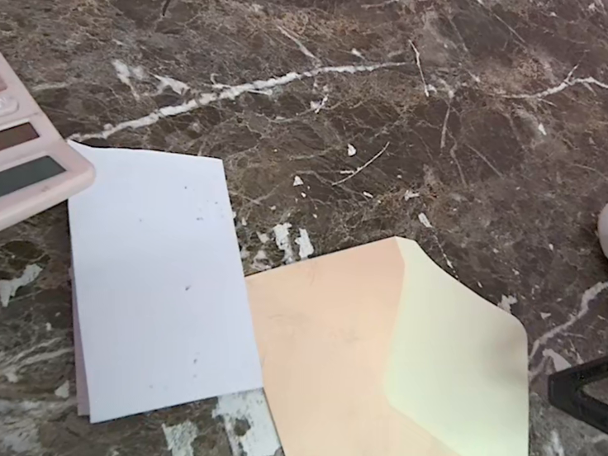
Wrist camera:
> To reach the white letter from the image centre, should the gripper move towards or away from the image's right edge?
away from
> If the gripper is at the image centre, which way, left or right, must it move in the image to reach the white letter?
left
